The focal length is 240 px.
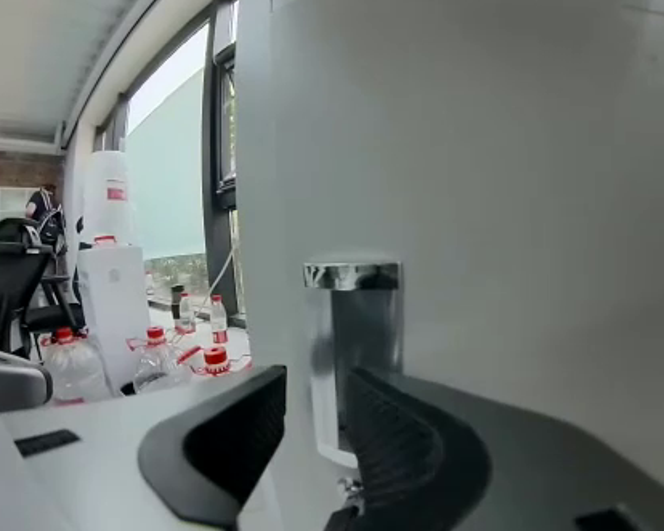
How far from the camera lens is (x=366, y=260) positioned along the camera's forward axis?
11.1cm

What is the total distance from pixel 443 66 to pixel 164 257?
195.8 cm

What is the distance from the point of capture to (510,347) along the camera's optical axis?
0.246 feet

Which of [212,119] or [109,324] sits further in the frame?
[212,119]

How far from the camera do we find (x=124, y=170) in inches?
36.35

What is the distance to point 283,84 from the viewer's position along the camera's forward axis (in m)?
0.103

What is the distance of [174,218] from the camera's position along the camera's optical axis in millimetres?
1435

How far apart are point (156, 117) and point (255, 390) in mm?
2316

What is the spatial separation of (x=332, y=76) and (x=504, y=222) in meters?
0.093

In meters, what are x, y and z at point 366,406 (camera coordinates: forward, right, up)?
(0.088, 0.014, -0.055)

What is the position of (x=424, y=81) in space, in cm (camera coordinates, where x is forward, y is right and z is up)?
(7.6, 3.6, 6.9)

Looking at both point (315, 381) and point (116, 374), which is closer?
point (315, 381)

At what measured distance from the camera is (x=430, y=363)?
0.311 feet

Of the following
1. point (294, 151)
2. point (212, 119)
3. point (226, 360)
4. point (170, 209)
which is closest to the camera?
point (294, 151)

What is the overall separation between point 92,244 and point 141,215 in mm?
1001

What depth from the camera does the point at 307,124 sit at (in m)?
0.100

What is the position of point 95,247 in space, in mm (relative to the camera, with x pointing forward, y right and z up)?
(838, -1102, 67)

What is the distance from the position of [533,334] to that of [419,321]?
4.2 cm

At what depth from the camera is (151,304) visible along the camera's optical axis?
1611 millimetres

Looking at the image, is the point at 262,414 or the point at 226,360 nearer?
the point at 262,414

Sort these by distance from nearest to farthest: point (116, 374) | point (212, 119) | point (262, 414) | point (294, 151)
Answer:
point (262, 414) < point (294, 151) < point (116, 374) < point (212, 119)

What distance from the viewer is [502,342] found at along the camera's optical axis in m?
0.076

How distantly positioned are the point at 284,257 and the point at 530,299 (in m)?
0.101
